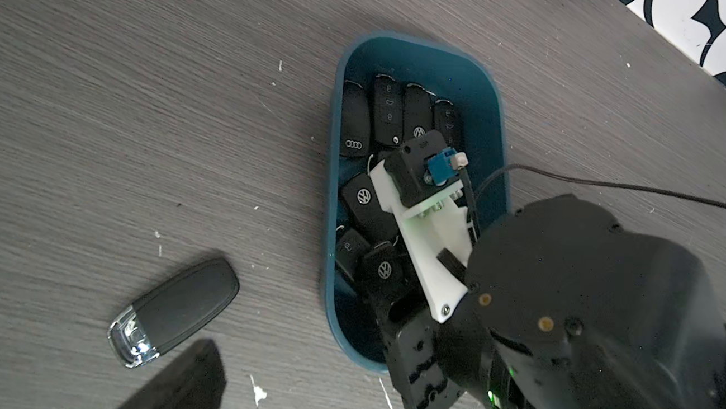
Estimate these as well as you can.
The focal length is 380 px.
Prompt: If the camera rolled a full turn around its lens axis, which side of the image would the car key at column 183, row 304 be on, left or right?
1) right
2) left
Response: 2

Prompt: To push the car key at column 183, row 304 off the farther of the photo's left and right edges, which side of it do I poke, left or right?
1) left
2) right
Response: 1

